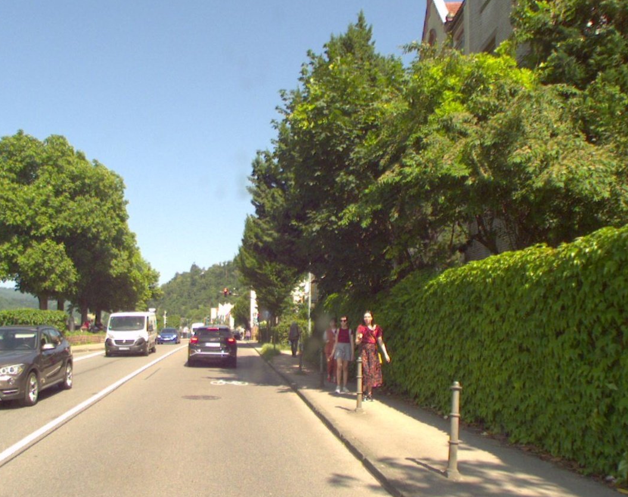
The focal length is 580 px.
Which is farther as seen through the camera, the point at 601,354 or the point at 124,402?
the point at 124,402

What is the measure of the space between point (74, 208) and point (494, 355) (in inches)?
1571

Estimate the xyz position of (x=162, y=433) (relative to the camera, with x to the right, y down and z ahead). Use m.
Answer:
(-2.07, 2.46, 7.36)

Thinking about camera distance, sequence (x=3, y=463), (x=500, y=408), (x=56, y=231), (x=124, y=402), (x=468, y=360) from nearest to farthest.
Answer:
(x=3, y=463) < (x=500, y=408) < (x=468, y=360) < (x=124, y=402) < (x=56, y=231)

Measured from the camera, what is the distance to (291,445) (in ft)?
23.1

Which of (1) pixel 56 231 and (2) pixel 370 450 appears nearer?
(2) pixel 370 450

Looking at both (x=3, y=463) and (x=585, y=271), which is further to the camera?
(x=585, y=271)

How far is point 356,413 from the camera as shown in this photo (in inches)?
362

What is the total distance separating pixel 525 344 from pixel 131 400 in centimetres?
695

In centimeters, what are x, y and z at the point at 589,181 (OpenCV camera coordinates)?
(344, -79, 854)

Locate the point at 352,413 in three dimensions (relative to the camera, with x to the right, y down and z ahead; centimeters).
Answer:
(54, 259, 919)

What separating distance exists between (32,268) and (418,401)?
3753 centimetres

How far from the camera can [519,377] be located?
7.48 m

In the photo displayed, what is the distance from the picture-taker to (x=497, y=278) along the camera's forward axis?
8.01 m

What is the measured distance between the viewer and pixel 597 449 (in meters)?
6.05

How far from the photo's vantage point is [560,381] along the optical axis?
262 inches

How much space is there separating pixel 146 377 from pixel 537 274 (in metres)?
11.1

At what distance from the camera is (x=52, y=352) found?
444 inches

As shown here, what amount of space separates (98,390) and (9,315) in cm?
2430

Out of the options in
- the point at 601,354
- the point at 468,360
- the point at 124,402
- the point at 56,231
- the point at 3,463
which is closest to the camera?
the point at 3,463

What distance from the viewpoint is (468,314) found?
8896mm

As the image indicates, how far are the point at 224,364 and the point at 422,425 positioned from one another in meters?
14.1

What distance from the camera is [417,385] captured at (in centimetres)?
1091
